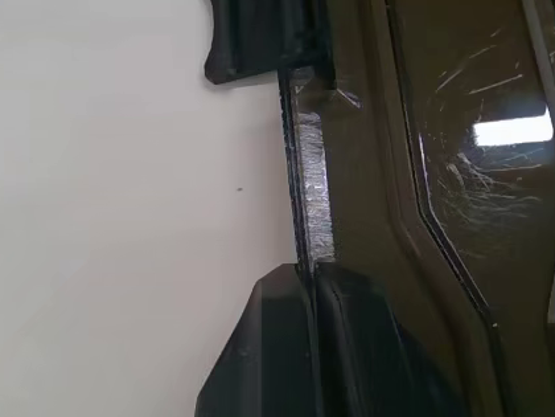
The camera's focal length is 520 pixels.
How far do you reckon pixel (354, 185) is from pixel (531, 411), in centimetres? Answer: 5.1 centimetres
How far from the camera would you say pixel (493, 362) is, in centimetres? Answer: 9.1 centimetres
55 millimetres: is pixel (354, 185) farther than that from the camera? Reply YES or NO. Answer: YES
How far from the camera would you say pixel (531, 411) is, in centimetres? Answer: 8.6 centimetres
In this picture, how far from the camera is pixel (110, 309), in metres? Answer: 0.104 metres
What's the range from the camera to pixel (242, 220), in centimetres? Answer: 10.5 centimetres
